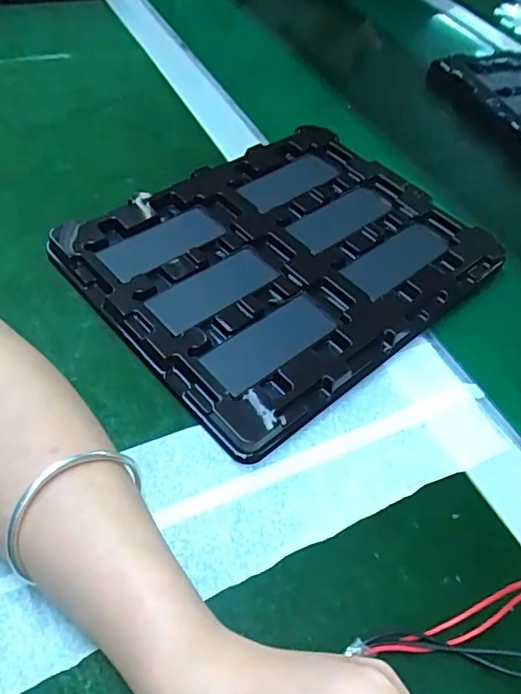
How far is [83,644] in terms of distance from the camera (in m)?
0.24

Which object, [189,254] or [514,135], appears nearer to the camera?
[189,254]

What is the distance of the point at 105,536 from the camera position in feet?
0.72

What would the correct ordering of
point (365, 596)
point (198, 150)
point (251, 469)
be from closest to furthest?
point (365, 596) → point (251, 469) → point (198, 150)

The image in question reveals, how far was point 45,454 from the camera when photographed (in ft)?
0.76

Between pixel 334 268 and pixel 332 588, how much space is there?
22.0 cm

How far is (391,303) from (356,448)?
4.43 inches

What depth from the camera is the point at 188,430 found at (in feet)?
1.04

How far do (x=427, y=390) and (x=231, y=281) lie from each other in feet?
0.50

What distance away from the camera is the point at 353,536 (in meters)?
0.29

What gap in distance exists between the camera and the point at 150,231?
0.40 metres

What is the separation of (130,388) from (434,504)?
0.625 feet

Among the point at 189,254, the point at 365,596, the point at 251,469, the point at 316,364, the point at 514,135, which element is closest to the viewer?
the point at 365,596

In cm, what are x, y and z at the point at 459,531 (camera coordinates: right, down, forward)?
(11.0, 10.2, 29.8)

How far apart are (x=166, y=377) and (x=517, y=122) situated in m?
0.48

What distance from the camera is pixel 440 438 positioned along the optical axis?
13.09 inches

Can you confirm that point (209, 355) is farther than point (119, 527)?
Yes

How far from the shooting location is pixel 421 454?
32.4cm

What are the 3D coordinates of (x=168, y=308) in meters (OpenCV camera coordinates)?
(-0.060, -0.025, 0.355)

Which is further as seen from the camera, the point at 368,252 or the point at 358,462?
the point at 368,252

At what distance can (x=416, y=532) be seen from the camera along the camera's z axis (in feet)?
0.96

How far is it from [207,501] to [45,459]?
0.10 metres

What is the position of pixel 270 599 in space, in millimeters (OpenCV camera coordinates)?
(5, 124, 264)
